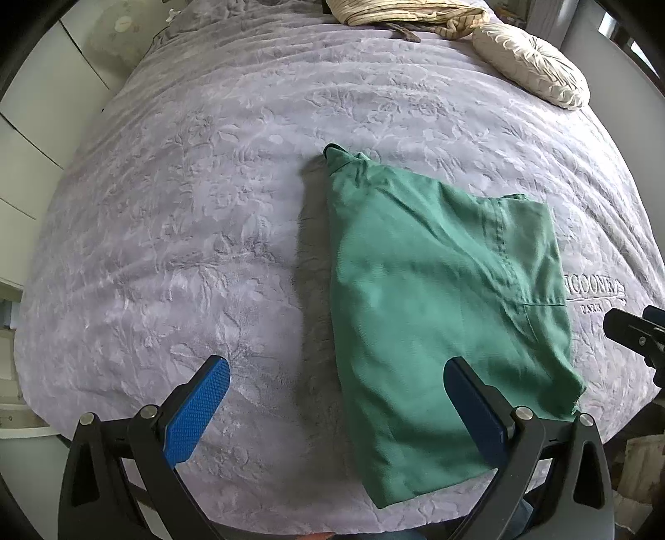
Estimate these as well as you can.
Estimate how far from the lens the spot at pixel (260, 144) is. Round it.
32 centimetres

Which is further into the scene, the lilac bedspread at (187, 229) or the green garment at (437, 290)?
the lilac bedspread

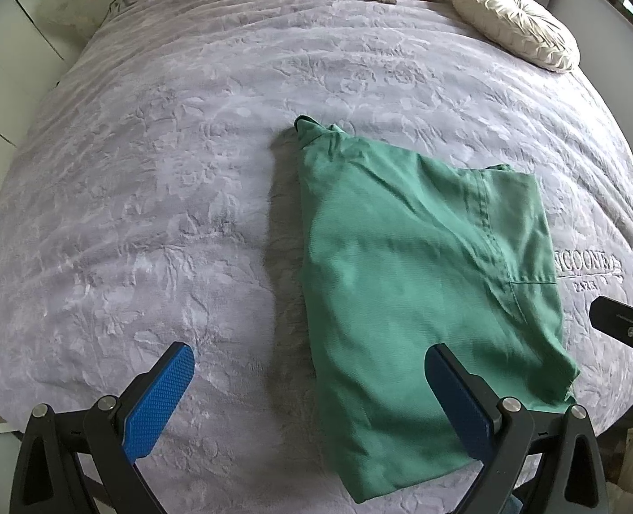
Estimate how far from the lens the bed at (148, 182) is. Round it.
30 centimetres

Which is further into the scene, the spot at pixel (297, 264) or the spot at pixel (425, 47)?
the spot at pixel (425, 47)

